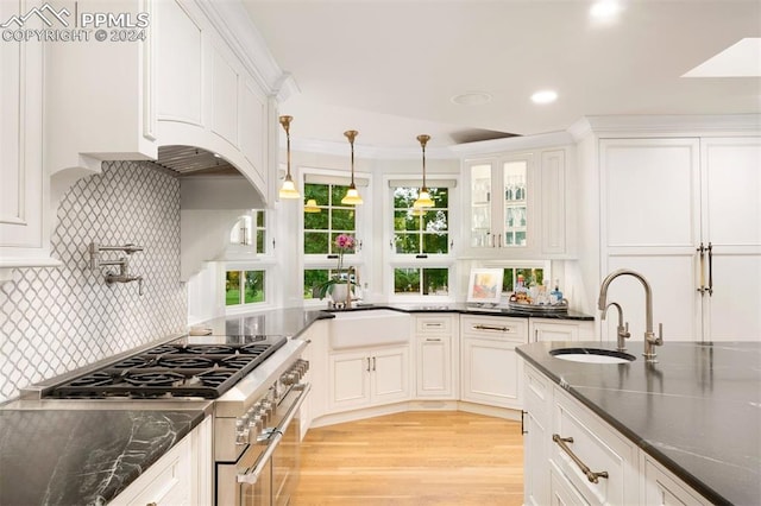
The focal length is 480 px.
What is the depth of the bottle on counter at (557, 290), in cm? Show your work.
Edge pixels: (556, 279), (556, 304)
True size: about 21.7 cm
Size in the image = 304 - 279 = 25 px
Distance from the camera = focal length * true size / size in the image = 480 * 21.7 / 25 = 416.6 cm
